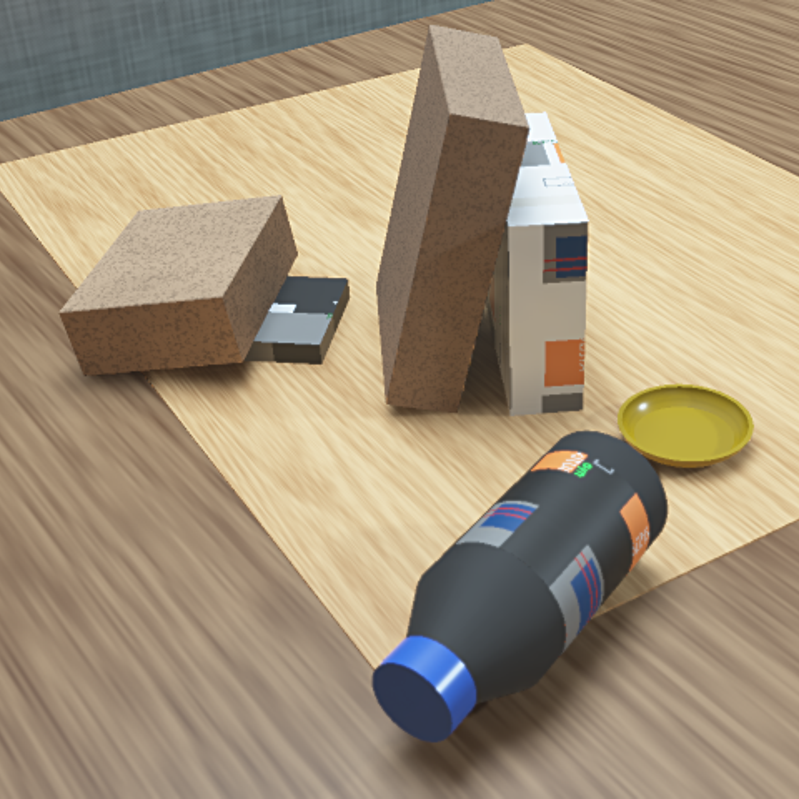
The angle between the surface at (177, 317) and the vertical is 0 degrees.
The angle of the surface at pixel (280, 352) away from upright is 1 degree.
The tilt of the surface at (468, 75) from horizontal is 14 degrees.
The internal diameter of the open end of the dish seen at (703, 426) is 52 millimeters.
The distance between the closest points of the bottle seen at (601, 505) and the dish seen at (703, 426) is 49 millimeters.
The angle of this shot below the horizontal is 34 degrees.
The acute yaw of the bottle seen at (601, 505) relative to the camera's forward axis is 38 degrees.
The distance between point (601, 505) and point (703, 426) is 127 millimeters.
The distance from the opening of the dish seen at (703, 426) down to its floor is 7 millimeters.
